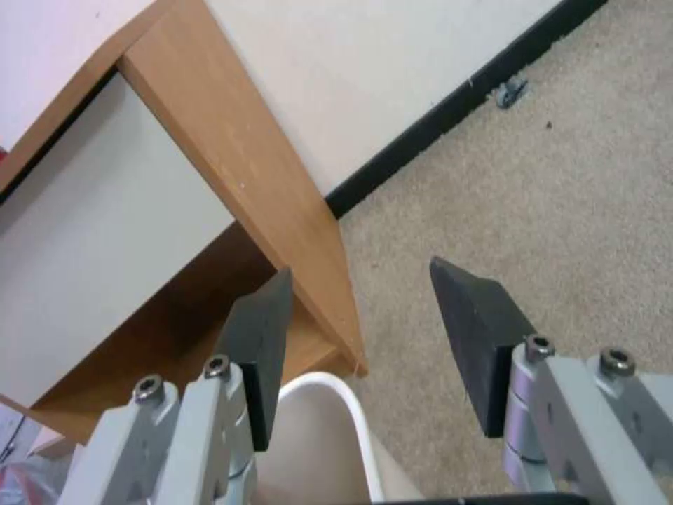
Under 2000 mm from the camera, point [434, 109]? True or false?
true
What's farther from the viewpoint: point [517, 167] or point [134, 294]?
point [517, 167]
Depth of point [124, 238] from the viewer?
383 mm
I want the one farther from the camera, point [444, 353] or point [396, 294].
point [396, 294]
